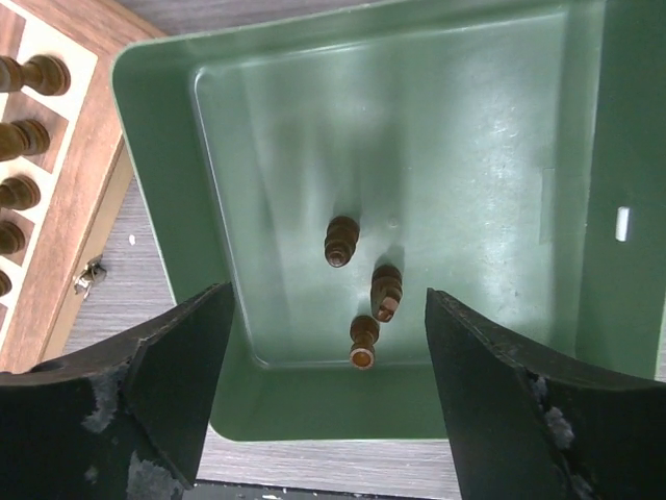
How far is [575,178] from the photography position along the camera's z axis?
7.68 inches

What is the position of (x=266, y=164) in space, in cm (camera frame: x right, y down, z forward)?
(-3.5, -4.4, 21.0)

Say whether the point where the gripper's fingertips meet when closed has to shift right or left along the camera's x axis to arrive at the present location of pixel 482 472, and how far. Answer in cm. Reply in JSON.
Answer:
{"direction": "right", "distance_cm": 3.7}

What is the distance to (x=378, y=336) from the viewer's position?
232mm

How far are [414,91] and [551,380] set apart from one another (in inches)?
6.16

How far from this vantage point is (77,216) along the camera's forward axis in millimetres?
207

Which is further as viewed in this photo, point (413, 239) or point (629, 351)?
point (413, 239)

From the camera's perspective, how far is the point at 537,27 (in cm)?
17.5

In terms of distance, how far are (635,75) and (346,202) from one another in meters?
0.131

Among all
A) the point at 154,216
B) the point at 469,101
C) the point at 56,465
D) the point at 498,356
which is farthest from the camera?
the point at 469,101

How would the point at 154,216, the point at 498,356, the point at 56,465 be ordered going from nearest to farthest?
the point at 56,465, the point at 498,356, the point at 154,216

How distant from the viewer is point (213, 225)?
0.217m

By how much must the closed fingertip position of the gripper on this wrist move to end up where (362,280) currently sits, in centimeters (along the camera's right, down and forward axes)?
(1.8, -0.1, 7.8)

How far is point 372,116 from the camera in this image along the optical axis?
0.196 m

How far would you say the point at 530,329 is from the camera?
8.89 inches

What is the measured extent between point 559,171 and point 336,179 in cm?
10.8

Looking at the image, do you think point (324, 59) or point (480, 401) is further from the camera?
point (324, 59)

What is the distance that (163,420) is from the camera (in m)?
0.092

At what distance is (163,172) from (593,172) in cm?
19.6

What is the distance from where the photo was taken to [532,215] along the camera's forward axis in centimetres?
20.4

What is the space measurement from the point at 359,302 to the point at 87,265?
15.7 cm

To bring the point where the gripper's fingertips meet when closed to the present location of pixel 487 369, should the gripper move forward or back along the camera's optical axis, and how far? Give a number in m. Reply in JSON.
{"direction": "back", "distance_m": 0.059}

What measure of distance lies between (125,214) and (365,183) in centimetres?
13.7

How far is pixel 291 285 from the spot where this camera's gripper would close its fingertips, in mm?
87

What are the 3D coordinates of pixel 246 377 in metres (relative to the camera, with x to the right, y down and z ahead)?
(-0.052, 0.075, 0.238)

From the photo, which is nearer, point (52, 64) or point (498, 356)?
point (498, 356)

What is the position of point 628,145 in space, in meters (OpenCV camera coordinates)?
(0.118, -0.042, 0.162)
